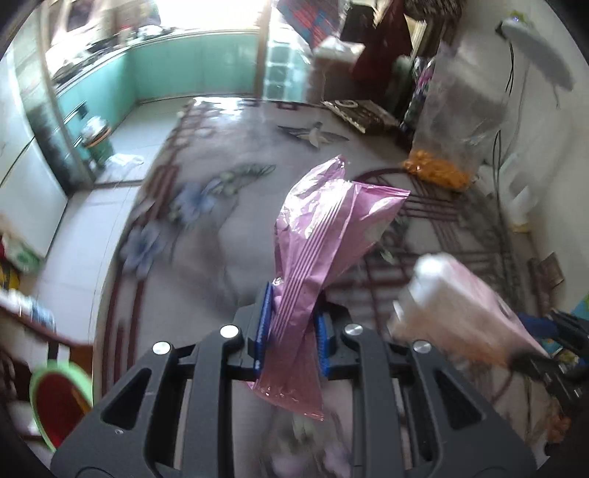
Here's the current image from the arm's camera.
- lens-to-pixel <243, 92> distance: 207.6 centimeters.
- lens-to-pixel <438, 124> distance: 32.2 centimeters.
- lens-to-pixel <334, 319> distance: 8.6 centimeters.
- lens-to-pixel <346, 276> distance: 23.8 centimeters.
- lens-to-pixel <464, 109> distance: 29.0 centimeters.
